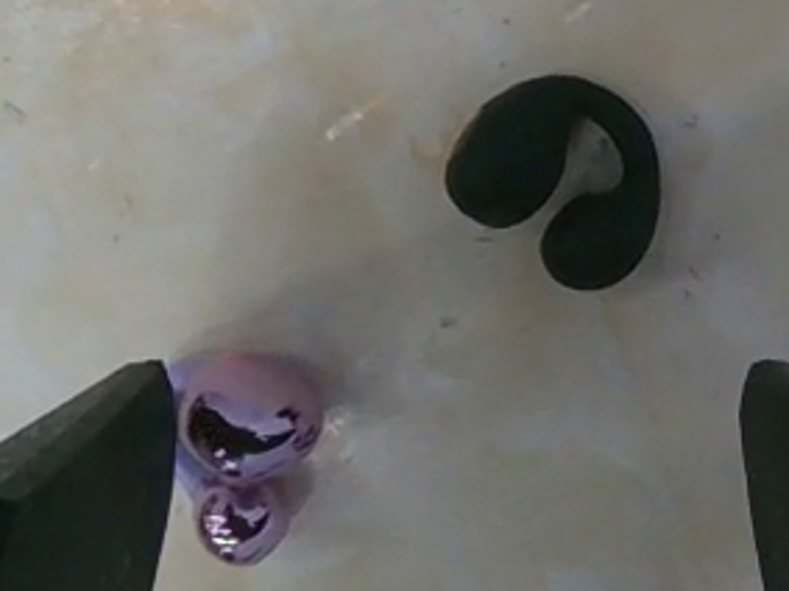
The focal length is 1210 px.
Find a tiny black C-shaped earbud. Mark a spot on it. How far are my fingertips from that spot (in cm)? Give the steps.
Where the fingertips would meet: pixel (456, 384), depth ≈ 14.9 cm
Tiny black C-shaped earbud: pixel (508, 160), depth ≈ 14.2 cm
Forward = object depth - fingertip depth = 14.2 - 14.9 = -0.7 cm
Right of the fingertips ≈ 0.6 cm
Down from the fingertips ≈ -2.7 cm
Total distance = √(forward² + right² + down²) = √((-0.7)² + 0.6² + (-2.7)²) = 2.9 cm
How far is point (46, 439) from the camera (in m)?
0.113
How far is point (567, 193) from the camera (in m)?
0.152
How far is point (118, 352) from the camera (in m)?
0.170
